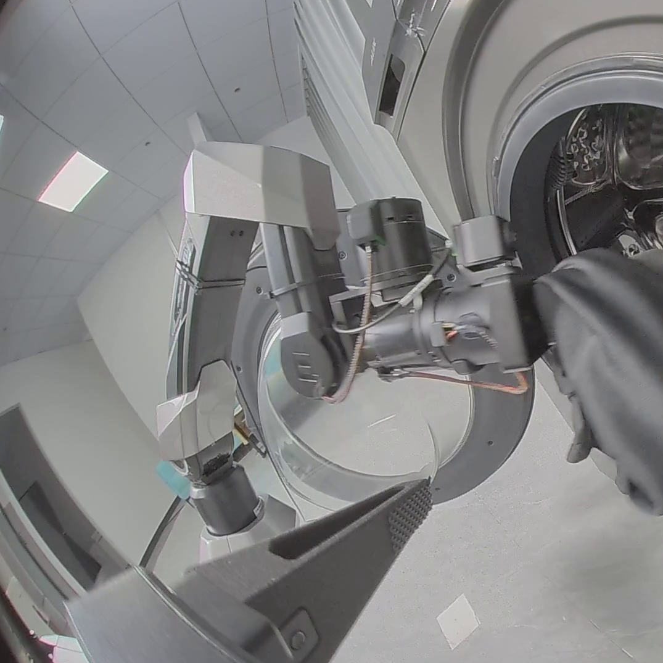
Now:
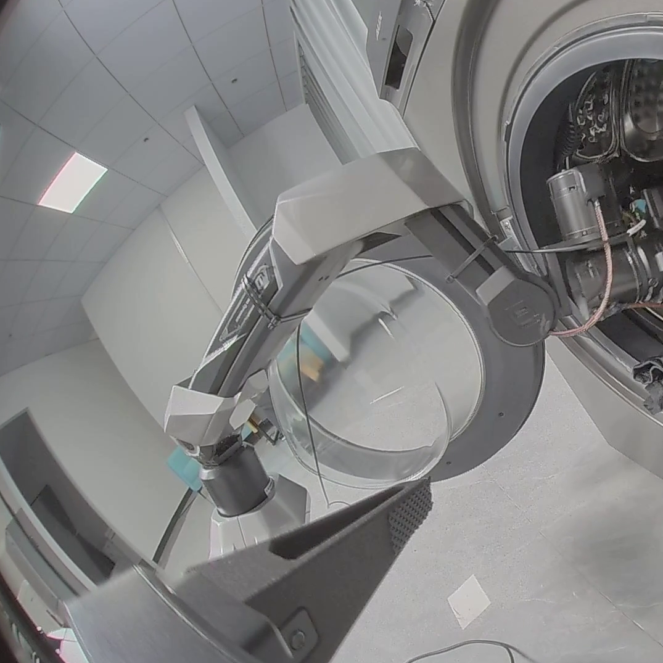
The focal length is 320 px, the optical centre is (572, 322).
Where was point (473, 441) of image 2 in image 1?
[462, 468]
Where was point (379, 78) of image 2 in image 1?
[373, 103]
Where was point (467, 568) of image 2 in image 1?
[456, 592]
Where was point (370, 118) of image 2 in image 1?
[370, 135]
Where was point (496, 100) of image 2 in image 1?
[486, 135]
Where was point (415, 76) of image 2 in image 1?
[408, 103]
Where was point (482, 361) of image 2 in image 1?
[471, 387]
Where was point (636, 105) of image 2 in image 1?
[630, 133]
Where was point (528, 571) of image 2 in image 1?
[517, 596]
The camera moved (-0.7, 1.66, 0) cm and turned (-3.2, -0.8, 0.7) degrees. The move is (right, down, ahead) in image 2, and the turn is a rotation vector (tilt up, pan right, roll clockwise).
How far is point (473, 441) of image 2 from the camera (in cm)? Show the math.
Match in image 1: (462, 468)
Lens distortion: too large to triangulate
Depth by eye ≈ 45.4 cm
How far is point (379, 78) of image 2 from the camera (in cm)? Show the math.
Match in image 1: (373, 103)
Lens distortion: too large to triangulate
Depth by eye ≈ 29.2 cm
